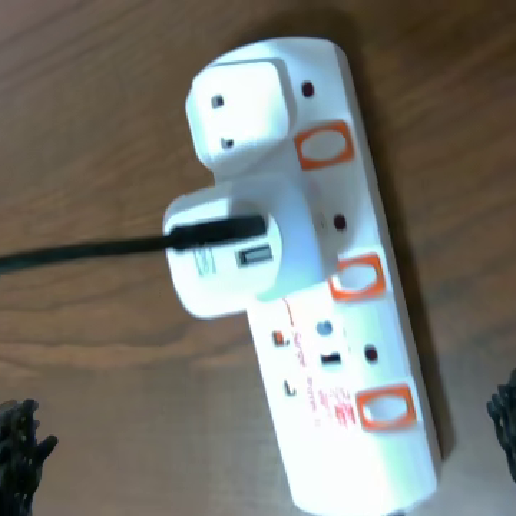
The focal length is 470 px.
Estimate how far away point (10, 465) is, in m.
0.084
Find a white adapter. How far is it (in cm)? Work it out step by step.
Position in the image: (224, 258)
Endpoints: (188, 310), (395, 261)
Span in the image = sqrt((395 - 188)^2 + (310 - 261)^2) = 213 px
Actual span: about 8.7 cm
Depth = focal length * actual span / span in the image = 470 * 8.7 / 213 = 19.2 cm
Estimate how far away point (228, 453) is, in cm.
26.0
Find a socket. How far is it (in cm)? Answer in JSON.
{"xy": [347, 310], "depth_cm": 19.1}
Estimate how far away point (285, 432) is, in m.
0.212
